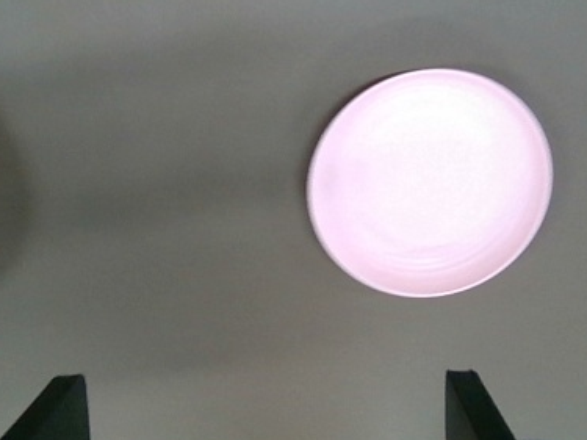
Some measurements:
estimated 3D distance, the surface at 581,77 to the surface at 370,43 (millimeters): 177
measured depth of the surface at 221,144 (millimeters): 504
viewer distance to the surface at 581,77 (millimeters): 480
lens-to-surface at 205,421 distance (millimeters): 615
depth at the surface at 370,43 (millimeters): 470
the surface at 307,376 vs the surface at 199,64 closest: surface at 199,64
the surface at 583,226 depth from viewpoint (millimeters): 531
